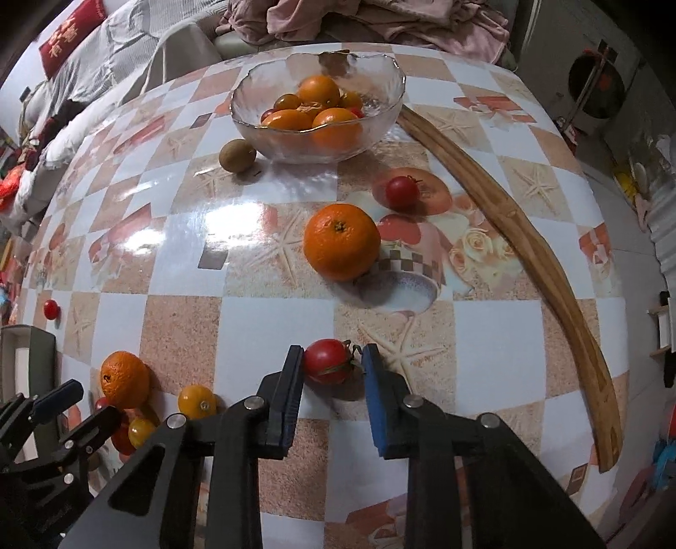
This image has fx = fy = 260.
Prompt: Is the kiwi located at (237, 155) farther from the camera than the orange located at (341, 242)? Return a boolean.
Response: True

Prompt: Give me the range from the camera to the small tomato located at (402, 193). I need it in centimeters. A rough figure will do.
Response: 14

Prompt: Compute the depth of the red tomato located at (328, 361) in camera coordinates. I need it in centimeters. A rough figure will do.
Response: 11

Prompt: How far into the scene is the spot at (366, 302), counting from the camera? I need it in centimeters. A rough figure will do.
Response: 14

